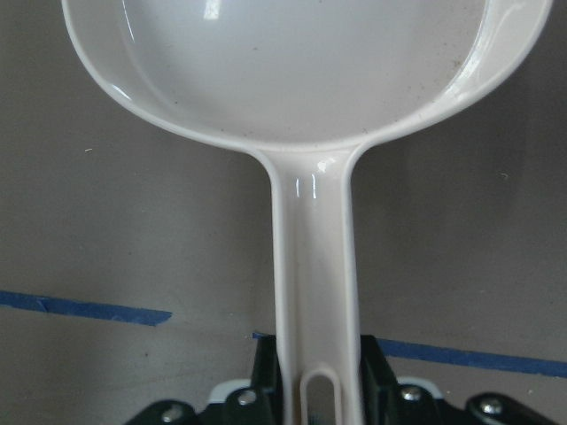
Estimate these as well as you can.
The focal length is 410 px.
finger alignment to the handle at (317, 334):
Right by 0.000 meters and up by 0.014 meters.
